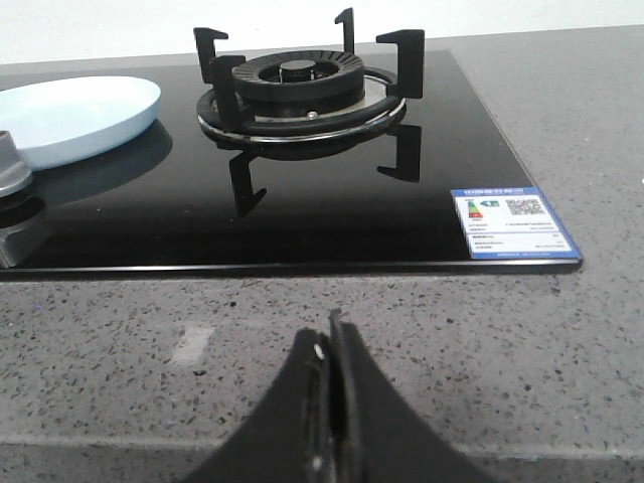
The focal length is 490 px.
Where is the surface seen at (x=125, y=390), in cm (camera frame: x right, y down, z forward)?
(-7.0, 5.9, 18.1)

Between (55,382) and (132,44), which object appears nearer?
(55,382)

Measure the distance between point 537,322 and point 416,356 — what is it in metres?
0.052

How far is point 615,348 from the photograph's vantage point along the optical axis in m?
0.182

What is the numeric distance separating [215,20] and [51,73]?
219mm

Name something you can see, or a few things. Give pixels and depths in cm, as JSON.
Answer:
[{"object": "coloured label", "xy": [511, 223], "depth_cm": 24.6}]

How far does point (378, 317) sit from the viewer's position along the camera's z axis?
0.204 m

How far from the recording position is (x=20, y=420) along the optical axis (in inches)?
6.83

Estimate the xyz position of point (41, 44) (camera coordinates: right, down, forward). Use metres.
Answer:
(-0.385, -0.257, 0.695)

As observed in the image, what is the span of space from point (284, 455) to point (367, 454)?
0.011m

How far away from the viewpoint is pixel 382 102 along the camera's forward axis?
15.04 inches

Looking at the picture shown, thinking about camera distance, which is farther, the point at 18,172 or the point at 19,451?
the point at 18,172

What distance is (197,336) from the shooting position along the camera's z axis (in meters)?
0.203

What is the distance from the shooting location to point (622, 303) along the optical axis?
0.202m

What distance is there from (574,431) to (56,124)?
431 millimetres

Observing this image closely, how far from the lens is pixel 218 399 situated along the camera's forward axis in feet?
0.573

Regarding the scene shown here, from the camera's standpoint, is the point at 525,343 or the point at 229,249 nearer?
the point at 525,343

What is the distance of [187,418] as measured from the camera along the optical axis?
0.555 feet
